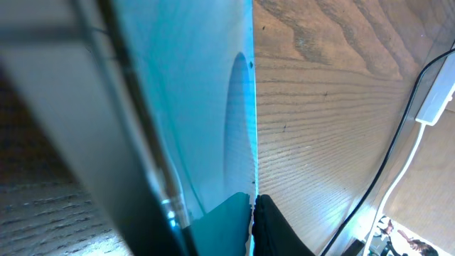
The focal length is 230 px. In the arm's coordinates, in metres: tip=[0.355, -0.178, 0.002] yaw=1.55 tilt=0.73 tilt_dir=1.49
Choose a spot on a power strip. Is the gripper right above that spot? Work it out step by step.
Power strip: at (440, 85)
Spot straight below the gripper: (216, 200)
Gap right in the picture ≈ 0.440 m
Gap up in the picture ≈ -0.035 m (as if seen from straight overhead; perspective puts the point's pixel above the landing spot)
Picture right, in the arm's axes = (cos(yaw), sin(yaw)) = (cos(1.55), sin(1.55)) = (0.021, 1.000)
Picture up, in the arm's axes = (-sin(yaw), cos(yaw)) = (-1.000, 0.021)
Move = gap right × picture right + gap up × picture up = 0.440 × (0.021, 1.000) + (-0.035) × (-1.000, 0.021) = (0.044, 0.439) m
Goal = tip + move = (0.355, -0.178) + (0.044, 0.439) = (0.399, 0.261) m
Length of the move = √(0.044² + 0.439²) = 0.441 m
Lined up (within 0.02 m)? 0.441 ≥ 0.02, so no
